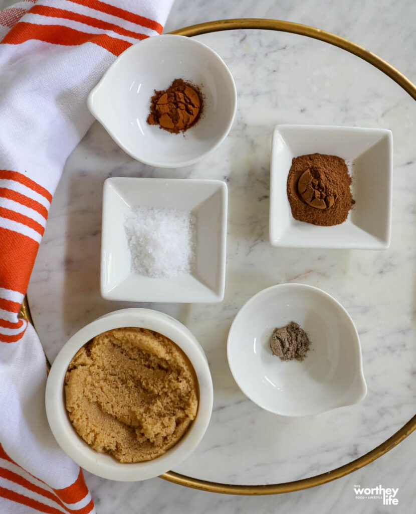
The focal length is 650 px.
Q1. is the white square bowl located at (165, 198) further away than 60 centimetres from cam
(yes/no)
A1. no

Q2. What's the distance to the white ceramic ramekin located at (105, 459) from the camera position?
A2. about 37.8 centimetres

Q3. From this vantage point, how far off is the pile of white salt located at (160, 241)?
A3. about 38.8 centimetres

